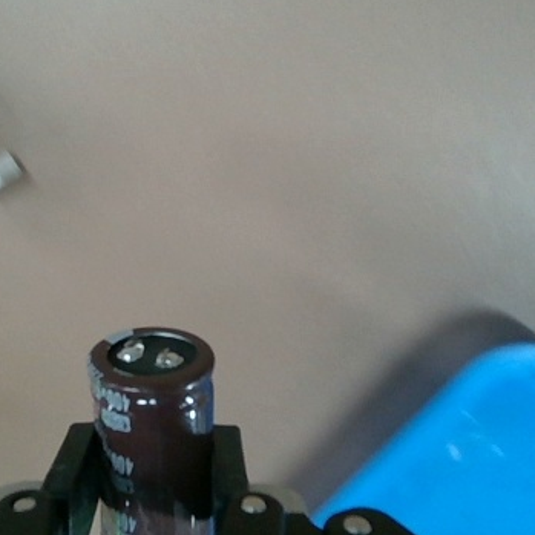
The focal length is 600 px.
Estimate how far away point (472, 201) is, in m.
0.30
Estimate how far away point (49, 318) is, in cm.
34.8
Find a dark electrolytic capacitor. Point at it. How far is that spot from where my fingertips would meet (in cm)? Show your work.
Where the fingertips would meet: at (153, 479), depth: about 16.4 cm
Dark electrolytic capacitor: at (149, 371), depth: about 14.1 cm
Ahead = object depth - fingertip depth = 14.1 - 16.4 = -2.3 cm
Right of the fingertips: about 0.1 cm
Down from the fingertips: about -3.5 cm
Distance = sqrt(ahead^2 + right^2 + down^2) = sqrt((-2.3)^2 + 0.1^2 + (-3.5)^2) = 4.2 cm
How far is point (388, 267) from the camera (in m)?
0.32
